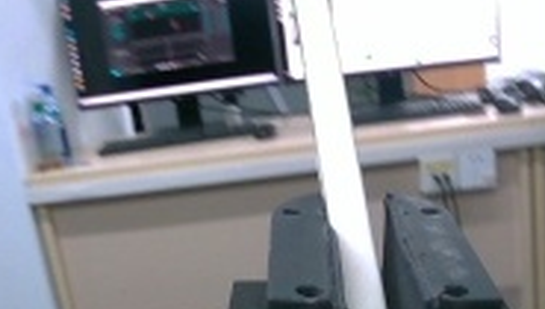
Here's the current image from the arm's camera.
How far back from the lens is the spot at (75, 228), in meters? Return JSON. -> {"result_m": 1.545}
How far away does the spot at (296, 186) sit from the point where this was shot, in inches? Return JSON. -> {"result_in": 57.8}
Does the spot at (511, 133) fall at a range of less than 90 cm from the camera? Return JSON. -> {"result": false}
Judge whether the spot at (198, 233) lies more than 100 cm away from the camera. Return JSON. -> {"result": true}
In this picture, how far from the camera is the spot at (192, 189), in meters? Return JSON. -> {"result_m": 1.494}
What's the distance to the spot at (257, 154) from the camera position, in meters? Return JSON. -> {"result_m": 1.468}
